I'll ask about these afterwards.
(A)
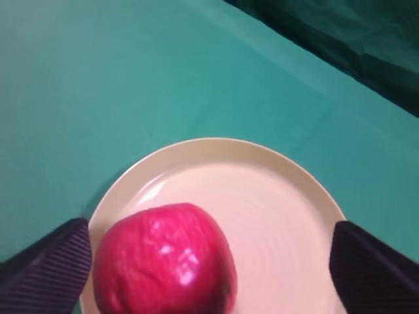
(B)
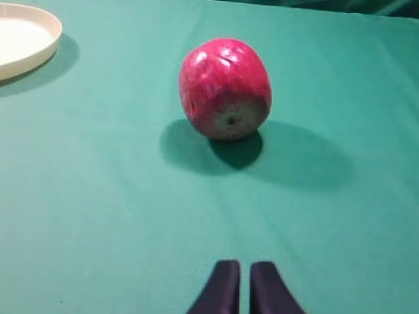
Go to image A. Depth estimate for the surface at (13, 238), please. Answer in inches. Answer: The z-distance from the camera to the surface at (13, 238) is 8.9 inches.
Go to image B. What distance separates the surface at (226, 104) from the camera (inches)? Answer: The surface at (226, 104) appears at a camera distance of 14.1 inches.
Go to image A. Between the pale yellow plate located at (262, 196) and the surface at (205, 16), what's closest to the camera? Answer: Of the pale yellow plate located at (262, 196) and the surface at (205, 16), the lower depth value goes to the pale yellow plate located at (262, 196).
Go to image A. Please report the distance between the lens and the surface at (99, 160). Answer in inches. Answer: The camera sees the surface at (99, 160) at a depth of 10.5 inches.
